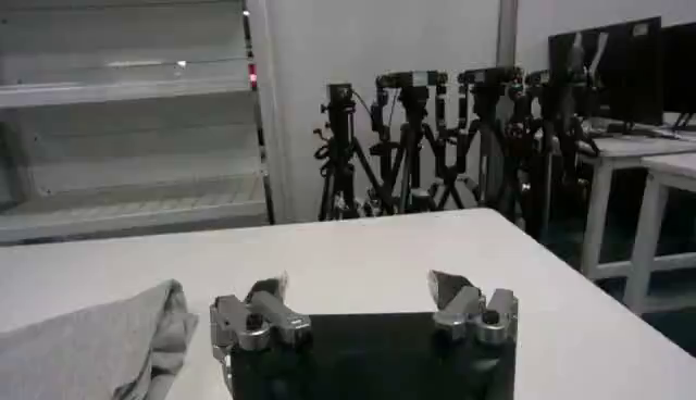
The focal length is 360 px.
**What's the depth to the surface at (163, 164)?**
About 139.0 cm from the camera.

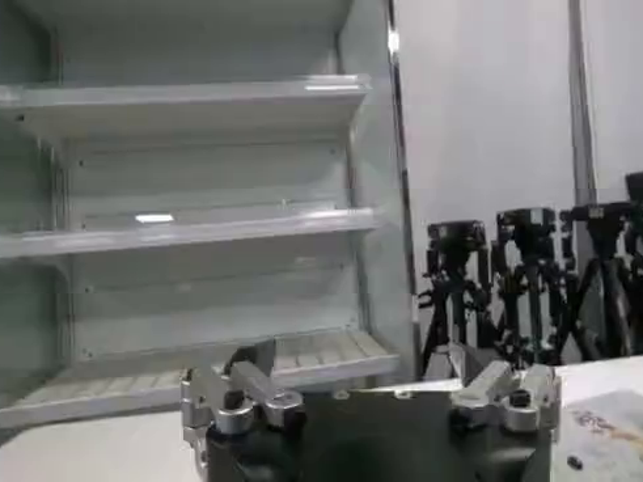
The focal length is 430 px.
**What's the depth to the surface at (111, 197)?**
About 138.7 cm from the camera.

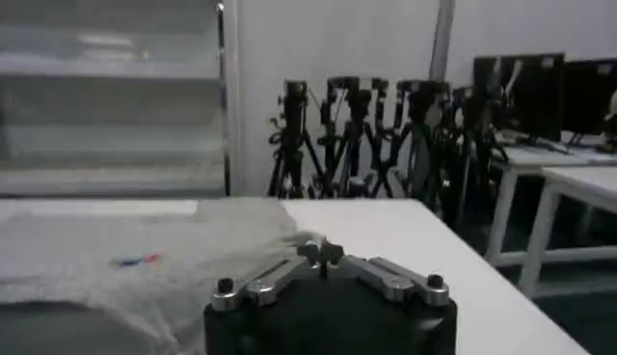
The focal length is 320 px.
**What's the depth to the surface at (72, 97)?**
About 129.5 cm from the camera.

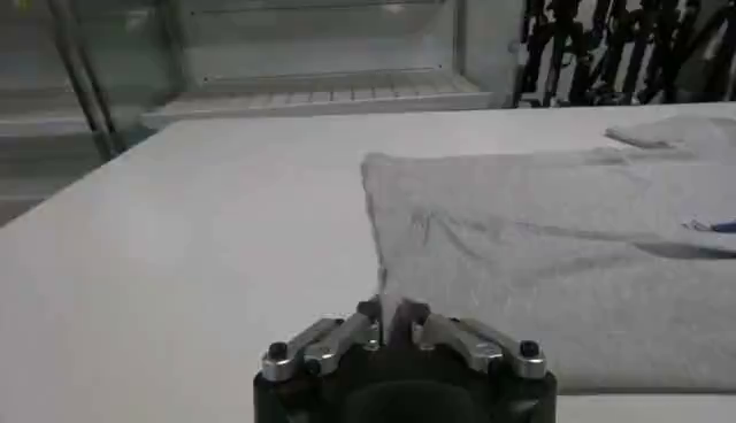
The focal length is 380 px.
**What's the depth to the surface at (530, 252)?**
About 28.4 cm from the camera.

